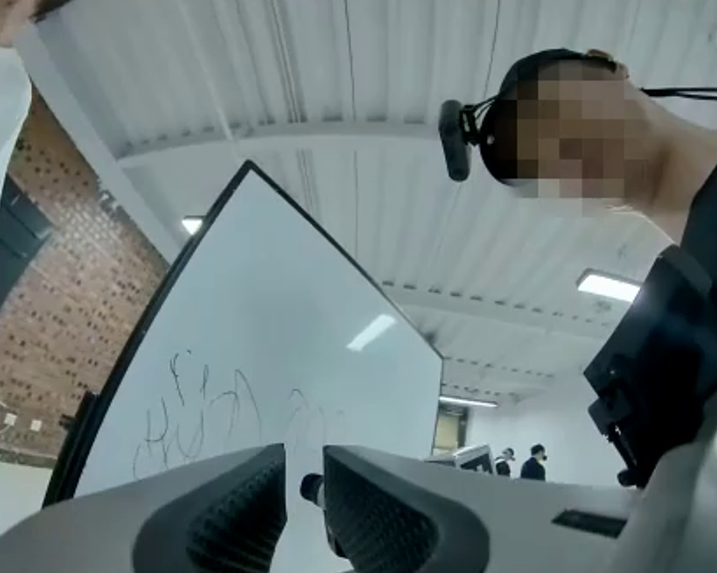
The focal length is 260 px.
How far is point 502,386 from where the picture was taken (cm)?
It's 438.0 cm away.

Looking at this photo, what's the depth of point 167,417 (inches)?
About 12.3 in from the camera.

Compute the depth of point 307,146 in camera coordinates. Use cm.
Looks like 156.9 cm.

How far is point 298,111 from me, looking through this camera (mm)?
1536 mm from the camera.

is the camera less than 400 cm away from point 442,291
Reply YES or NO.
YES

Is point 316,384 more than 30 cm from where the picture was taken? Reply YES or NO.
YES

